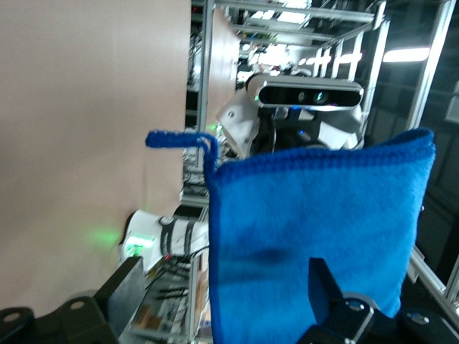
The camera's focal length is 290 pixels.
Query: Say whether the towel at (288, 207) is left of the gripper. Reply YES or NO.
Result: NO
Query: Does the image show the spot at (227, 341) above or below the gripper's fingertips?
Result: In the image, the spot at (227, 341) is below the gripper's fingertips.
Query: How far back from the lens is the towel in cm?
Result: It's 16.1 centimetres away.
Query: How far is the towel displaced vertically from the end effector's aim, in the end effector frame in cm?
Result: Around 3.9 centimetres up, I think.
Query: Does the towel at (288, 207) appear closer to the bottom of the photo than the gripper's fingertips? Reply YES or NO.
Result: NO.
